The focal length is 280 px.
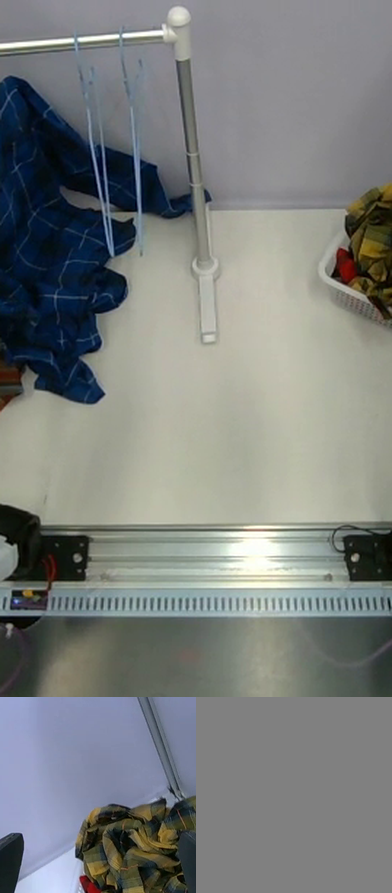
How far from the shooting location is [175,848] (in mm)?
548

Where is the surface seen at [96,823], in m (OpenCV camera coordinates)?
(-0.005, 0.067, 0.655)

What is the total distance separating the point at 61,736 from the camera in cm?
69.8

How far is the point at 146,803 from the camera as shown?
0.90 m

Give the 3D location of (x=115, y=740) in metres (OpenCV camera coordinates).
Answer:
(0.046, -0.147, 0.753)

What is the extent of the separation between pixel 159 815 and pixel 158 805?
0.112 ft

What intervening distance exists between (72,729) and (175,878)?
1.402ft

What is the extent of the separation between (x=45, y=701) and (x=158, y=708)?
273 mm

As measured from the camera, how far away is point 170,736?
72.7cm

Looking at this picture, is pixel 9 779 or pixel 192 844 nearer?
pixel 192 844

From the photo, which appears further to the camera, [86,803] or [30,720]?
[86,803]

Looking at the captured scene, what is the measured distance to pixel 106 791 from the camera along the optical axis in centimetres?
83.9

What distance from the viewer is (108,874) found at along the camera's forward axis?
605mm

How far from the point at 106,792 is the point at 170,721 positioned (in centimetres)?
28.4

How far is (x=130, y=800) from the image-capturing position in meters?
0.89

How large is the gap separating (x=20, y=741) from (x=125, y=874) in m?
0.40

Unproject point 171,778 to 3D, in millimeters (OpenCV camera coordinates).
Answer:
(229, -51, 869)

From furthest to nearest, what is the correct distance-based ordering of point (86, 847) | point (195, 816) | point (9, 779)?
1. point (9, 779)
2. point (86, 847)
3. point (195, 816)

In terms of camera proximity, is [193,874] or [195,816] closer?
[193,874]

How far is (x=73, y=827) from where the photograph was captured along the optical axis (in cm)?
87.5

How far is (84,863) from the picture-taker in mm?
619

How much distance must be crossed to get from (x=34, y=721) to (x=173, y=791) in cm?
47.2

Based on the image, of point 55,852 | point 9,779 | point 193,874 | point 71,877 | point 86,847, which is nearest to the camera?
point 193,874
